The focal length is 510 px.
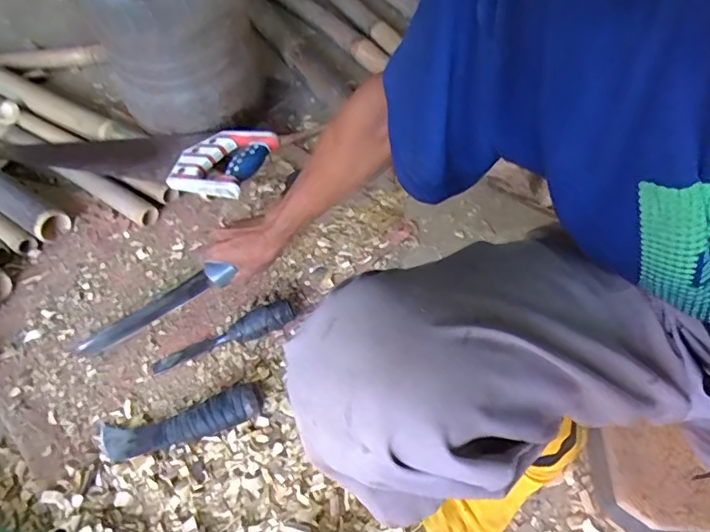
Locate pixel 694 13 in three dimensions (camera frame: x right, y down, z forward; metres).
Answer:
(0.128, -0.096, 0.193)

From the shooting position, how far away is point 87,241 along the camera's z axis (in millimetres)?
799

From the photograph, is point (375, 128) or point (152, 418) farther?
point (152, 418)

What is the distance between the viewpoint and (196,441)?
2.022 feet

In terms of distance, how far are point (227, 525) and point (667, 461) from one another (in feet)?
1.504

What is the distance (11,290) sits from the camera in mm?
765

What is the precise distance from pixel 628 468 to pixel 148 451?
0.517 meters

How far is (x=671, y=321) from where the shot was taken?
391 millimetres

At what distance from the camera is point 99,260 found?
0.782 m

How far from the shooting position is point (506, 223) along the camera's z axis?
75.7cm

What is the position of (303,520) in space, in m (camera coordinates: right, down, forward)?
(-0.057, 0.283, 0.568)

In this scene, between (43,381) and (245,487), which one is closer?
(245,487)

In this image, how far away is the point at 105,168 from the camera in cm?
81.9

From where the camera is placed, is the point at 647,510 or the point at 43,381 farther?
the point at 43,381

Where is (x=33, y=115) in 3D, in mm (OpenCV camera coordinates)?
(-605, -283, 963)

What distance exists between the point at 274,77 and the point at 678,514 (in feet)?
2.641

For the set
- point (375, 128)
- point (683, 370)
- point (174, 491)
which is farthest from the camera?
point (174, 491)

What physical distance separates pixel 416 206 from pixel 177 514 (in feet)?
1.694

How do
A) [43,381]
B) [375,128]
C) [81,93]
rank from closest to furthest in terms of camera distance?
[375,128]
[43,381]
[81,93]

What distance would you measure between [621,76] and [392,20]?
0.820m

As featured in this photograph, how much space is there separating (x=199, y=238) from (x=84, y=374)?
24.4cm

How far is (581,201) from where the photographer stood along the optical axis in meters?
0.294

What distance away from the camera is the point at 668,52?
210 millimetres
